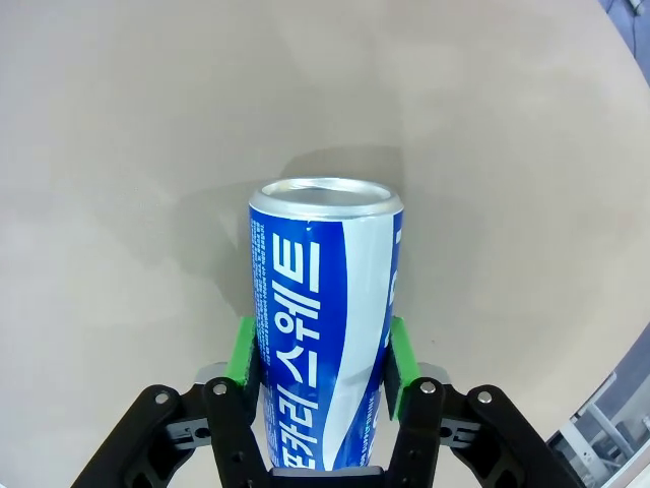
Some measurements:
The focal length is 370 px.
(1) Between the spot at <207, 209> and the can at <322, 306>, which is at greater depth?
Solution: the spot at <207, 209>
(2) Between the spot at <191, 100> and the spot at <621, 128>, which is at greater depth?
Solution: the spot at <621, 128>
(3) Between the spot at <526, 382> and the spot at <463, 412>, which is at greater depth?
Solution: the spot at <526, 382>
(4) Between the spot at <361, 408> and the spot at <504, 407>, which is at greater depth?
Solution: the spot at <361, 408>
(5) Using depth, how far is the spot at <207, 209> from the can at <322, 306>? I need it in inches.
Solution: 2.7in
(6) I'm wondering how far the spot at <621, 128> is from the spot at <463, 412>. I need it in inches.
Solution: 7.2in
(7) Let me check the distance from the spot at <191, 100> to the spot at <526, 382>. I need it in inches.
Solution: 9.9in
